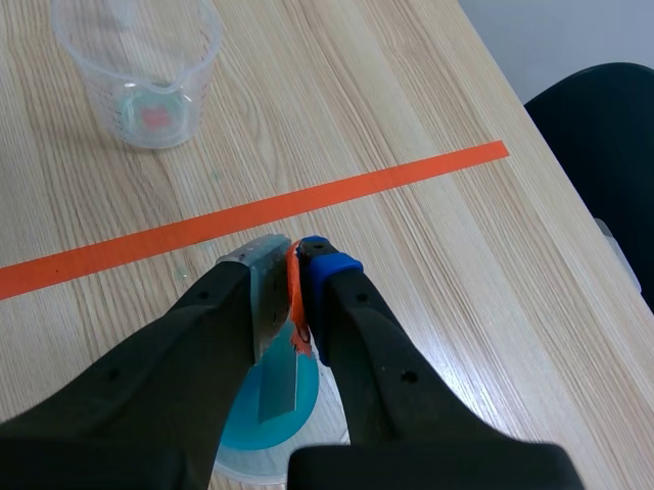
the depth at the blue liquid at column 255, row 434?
Looks like 232 mm.
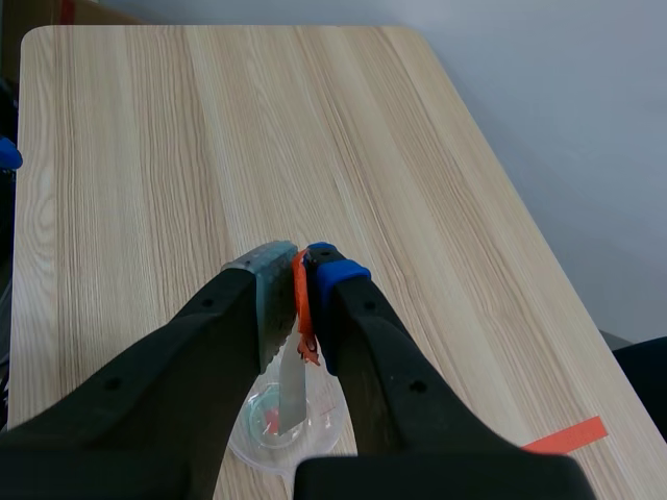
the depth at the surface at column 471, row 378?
Looks like 427 mm.
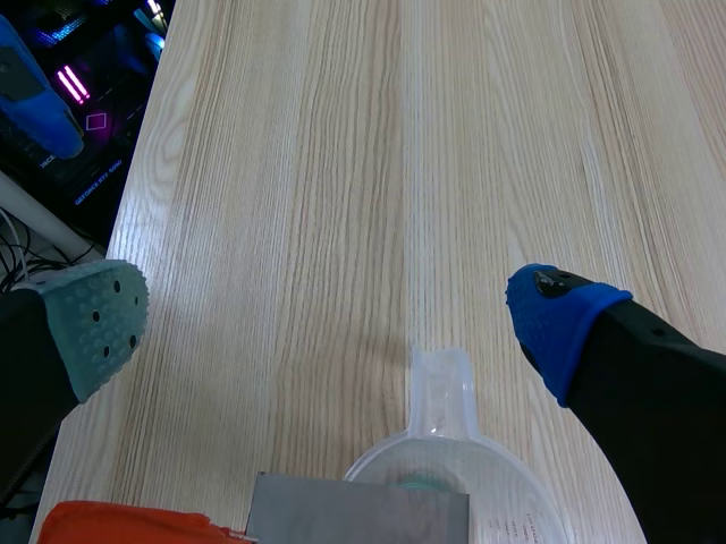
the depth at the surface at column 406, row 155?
Looks like 352 mm.
